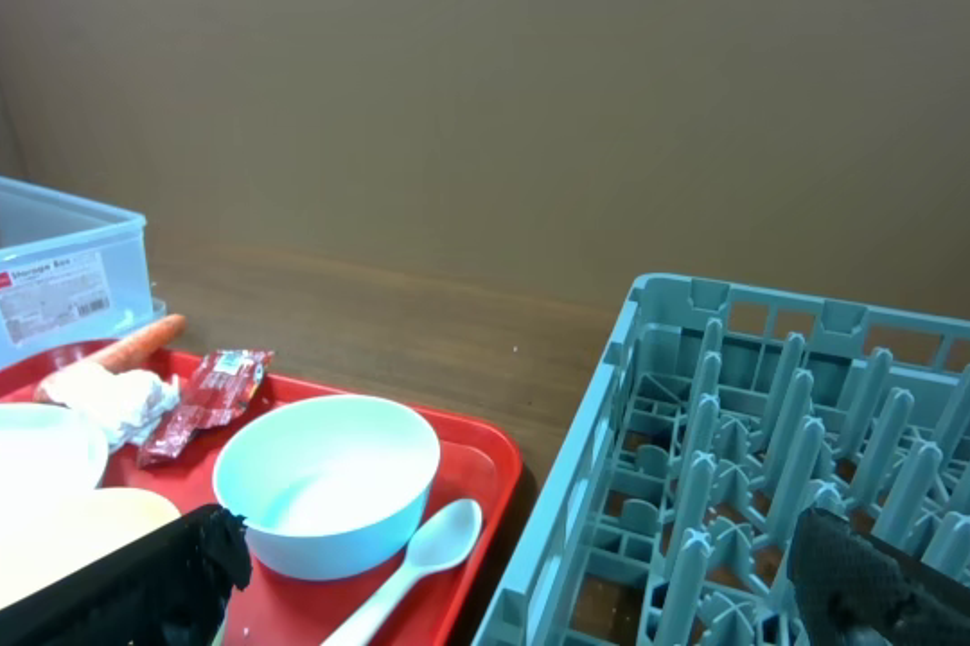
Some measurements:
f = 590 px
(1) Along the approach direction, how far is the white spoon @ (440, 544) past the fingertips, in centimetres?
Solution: 16.6 cm
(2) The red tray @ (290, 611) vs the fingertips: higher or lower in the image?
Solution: lower
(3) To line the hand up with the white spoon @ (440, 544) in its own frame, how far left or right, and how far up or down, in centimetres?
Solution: 4.1 cm left and 17.2 cm down
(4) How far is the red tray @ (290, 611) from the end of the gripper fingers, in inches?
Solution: 9.6 in
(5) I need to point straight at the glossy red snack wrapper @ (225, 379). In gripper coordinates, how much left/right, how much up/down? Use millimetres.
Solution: 216 mm left and 148 mm down
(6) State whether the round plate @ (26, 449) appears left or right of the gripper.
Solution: left
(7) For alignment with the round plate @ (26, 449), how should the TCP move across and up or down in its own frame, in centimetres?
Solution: 31.3 cm left and 15.7 cm down
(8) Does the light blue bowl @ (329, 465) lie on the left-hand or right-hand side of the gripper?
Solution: left
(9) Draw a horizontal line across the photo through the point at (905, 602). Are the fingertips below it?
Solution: no
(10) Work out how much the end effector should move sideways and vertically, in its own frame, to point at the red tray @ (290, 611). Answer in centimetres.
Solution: 11.0 cm left and 17.6 cm down
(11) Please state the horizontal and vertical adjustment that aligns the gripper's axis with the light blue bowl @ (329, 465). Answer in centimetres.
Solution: 11.8 cm left and 16.5 cm down
